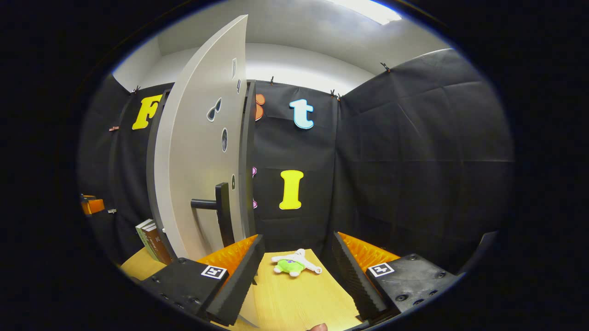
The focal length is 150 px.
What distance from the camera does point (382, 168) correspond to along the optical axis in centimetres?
64.5

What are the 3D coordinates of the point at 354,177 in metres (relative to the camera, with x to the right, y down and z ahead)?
(0.350, 0.056, 0.830)

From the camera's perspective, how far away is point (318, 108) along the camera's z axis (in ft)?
3.175

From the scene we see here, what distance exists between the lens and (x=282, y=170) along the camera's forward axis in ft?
2.891

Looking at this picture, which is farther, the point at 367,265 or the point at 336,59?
the point at 336,59

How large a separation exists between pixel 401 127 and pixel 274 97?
0.775 metres

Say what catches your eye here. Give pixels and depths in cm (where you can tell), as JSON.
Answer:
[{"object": "door", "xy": [202, 156]}, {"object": "books", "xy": [152, 238]}, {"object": "toy", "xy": [295, 265], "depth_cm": 49.7}]

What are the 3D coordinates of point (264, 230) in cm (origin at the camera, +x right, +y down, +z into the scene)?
(-19.2, 43.9, 84.2)

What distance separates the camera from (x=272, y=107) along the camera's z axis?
2.783ft

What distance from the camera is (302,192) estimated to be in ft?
3.038

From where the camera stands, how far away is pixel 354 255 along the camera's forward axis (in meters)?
0.091

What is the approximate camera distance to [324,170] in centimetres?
97.7

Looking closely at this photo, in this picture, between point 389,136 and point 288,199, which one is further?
point 288,199

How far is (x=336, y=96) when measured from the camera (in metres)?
1.024

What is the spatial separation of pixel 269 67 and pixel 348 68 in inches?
37.92

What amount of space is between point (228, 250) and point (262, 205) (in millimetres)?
771

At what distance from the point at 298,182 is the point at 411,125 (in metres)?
0.732

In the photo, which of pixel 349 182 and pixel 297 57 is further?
pixel 297 57
